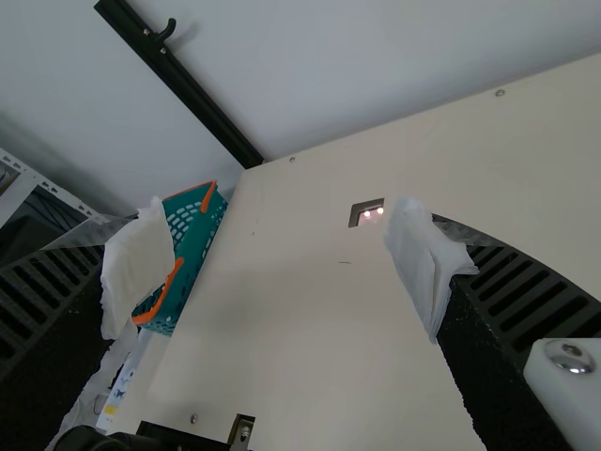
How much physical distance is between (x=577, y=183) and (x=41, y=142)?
55.29 inches

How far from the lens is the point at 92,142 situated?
3.646 ft

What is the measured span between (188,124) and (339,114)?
40.2 centimetres

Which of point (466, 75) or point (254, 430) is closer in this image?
point (254, 430)

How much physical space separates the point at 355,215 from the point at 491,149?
0.773ft

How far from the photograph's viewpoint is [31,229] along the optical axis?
1092 mm

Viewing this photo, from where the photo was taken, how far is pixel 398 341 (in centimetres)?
47.0

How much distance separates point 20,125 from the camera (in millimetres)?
1132

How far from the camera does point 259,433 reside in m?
0.501

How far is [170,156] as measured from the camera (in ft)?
3.516

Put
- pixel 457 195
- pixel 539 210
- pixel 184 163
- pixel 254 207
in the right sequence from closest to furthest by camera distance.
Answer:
pixel 539 210, pixel 457 195, pixel 254 207, pixel 184 163

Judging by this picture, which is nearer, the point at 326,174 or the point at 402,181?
the point at 402,181

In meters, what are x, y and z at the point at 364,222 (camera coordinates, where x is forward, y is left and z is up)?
(0.623, -0.107, 0.005)

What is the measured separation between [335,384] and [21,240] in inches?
40.52

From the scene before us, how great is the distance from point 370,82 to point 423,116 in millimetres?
128

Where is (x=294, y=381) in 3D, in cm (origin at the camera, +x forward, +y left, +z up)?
(52.0, 1.0, -22.1)

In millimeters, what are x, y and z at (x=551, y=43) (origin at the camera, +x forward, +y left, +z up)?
(598, -411, 297)

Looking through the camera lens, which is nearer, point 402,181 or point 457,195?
point 457,195

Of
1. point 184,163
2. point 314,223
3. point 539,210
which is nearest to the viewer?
point 539,210

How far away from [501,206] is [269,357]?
1.315 ft

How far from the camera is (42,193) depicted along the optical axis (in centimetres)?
115.7

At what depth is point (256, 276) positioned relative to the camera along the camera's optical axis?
69.5 centimetres

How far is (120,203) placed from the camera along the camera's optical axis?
4.496 feet
